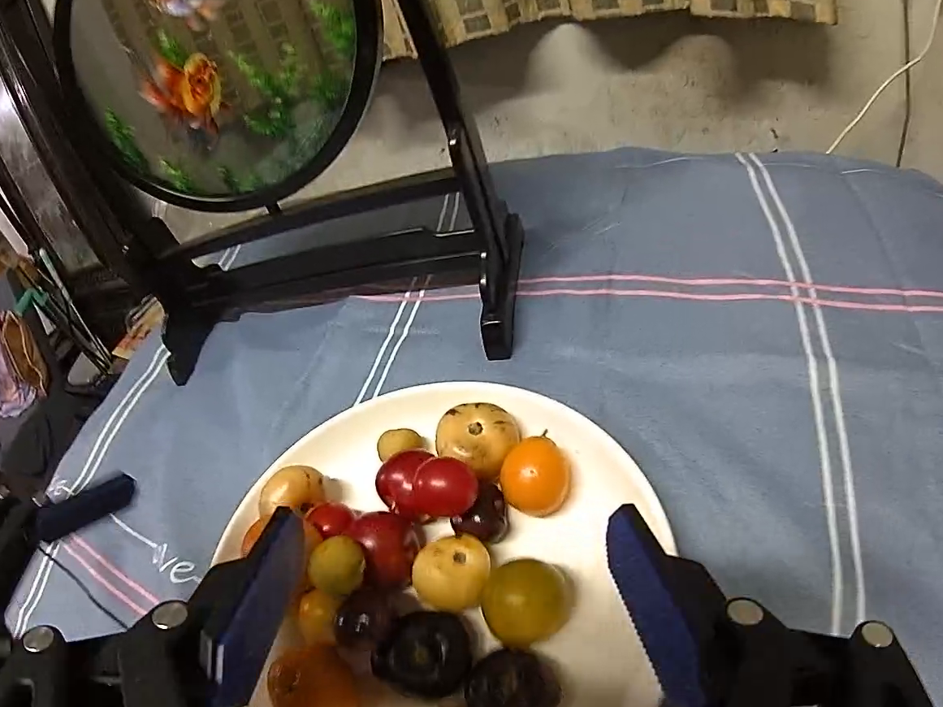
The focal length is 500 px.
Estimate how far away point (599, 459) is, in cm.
24.2
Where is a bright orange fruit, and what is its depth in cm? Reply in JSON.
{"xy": [534, 475], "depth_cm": 24.2}
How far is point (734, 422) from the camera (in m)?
0.248
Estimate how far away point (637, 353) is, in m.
0.304
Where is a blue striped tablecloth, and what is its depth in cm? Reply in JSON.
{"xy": [750, 372], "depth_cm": 26.0}
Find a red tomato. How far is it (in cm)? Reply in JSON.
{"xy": [444, 486], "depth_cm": 24.3}
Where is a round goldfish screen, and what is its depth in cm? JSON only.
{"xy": [221, 48], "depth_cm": 26.4}
